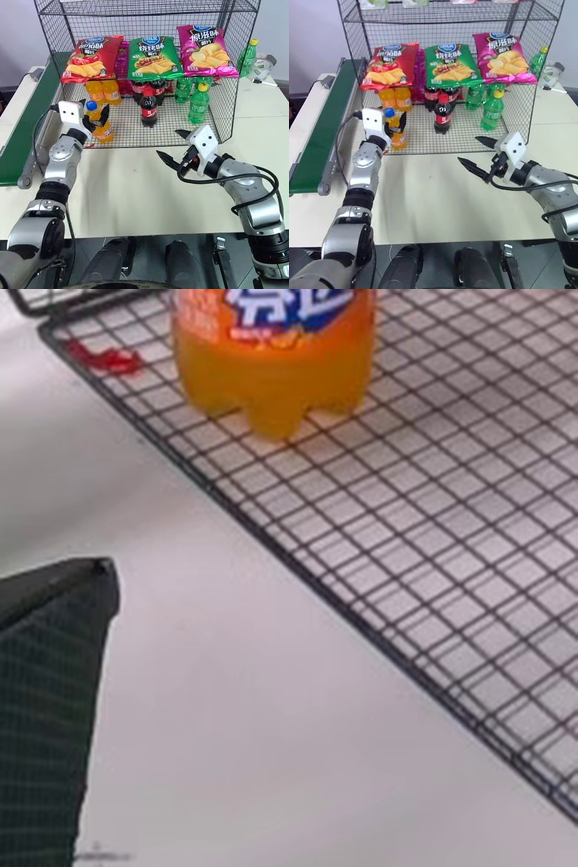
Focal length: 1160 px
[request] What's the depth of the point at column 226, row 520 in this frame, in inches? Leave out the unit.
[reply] 13
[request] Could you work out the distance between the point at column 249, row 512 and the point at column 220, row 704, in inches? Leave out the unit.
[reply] 3
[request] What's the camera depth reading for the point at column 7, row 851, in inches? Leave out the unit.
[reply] 3
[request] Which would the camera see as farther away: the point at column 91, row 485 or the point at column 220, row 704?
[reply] point at column 91, row 485
